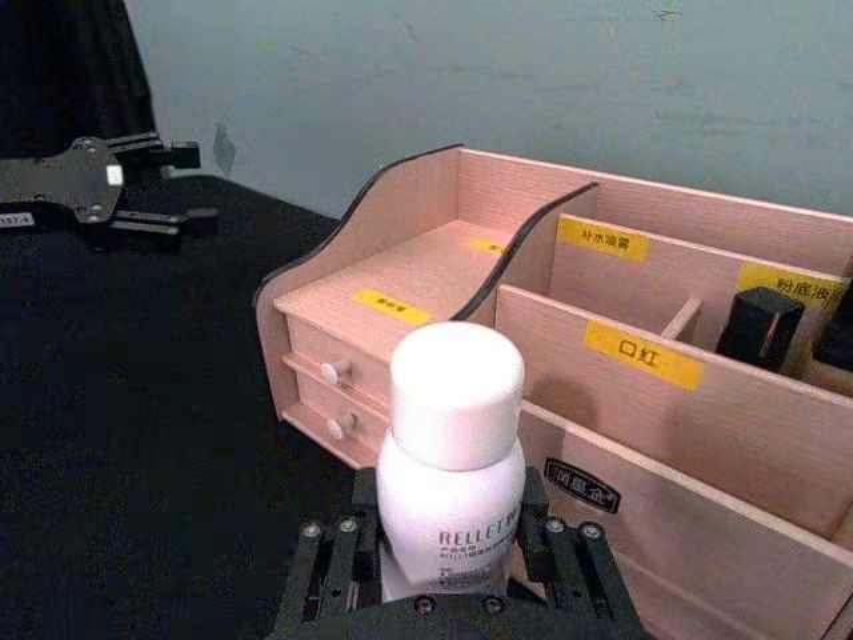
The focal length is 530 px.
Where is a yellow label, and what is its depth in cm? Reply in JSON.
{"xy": [644, 354], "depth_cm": 22.1}
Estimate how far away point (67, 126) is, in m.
0.802
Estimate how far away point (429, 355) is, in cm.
12.5
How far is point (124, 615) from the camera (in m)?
0.225
